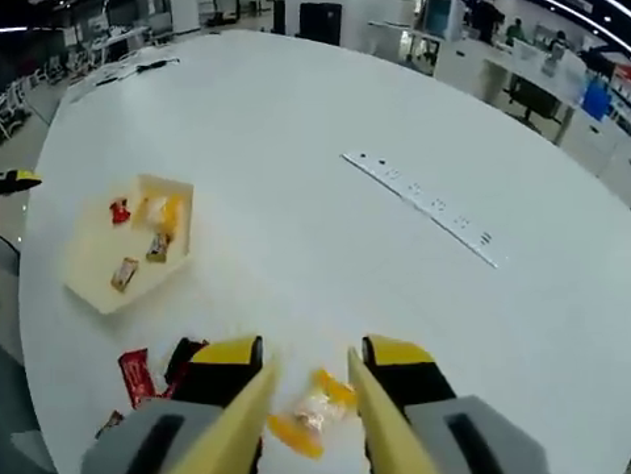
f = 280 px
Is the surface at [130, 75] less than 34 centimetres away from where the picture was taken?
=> No.
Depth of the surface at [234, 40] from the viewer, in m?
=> The camera is 1.140 metres from the surface at [234, 40].
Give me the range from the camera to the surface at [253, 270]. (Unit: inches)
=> The depth is 11.6 inches.
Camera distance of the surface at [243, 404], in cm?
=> Approximately 6.2 centimetres.
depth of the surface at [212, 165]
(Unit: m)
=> Somewhere near 0.414 metres.
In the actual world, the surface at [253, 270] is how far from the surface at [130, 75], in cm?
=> Best guess: 115.9 centimetres.
